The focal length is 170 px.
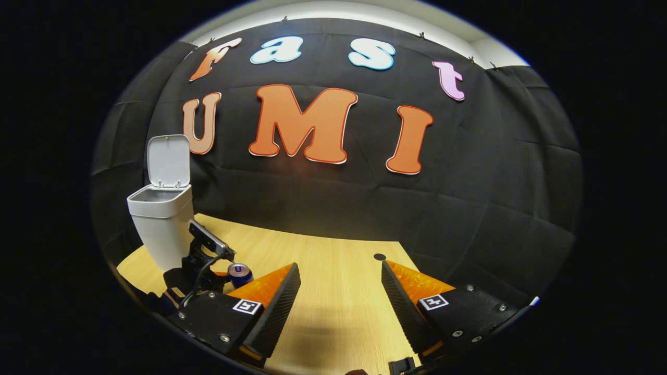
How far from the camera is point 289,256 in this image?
0.531 metres

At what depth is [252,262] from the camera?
0.456m

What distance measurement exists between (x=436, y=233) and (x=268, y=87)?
997 mm

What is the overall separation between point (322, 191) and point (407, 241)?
0.476 metres

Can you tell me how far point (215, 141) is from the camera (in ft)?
1.655

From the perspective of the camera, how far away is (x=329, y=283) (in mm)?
431

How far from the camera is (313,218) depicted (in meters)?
0.638

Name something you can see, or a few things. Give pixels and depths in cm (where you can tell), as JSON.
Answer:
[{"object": "can", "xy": [239, 274], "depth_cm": 28.8}, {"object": "wooden desk", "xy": [338, 291], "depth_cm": 40.1}, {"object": "white garbage bin", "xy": [161, 224]}, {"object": "black cloth wall", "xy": [338, 208], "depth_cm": 62.2}]

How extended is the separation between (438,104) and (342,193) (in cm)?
56.7

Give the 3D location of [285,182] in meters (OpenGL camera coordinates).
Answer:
(-0.174, 0.041, -0.578)

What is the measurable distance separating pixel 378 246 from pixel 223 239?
648mm

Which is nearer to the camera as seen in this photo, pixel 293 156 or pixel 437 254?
pixel 293 156

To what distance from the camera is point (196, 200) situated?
0.599 metres

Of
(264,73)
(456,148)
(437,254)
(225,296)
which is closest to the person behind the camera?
(225,296)

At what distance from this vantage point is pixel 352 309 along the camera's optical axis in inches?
13.21

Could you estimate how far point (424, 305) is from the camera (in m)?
0.060

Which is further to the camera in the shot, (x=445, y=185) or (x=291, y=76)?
(x=445, y=185)

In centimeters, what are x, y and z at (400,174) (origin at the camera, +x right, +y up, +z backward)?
(24.6, 7.5, -57.3)
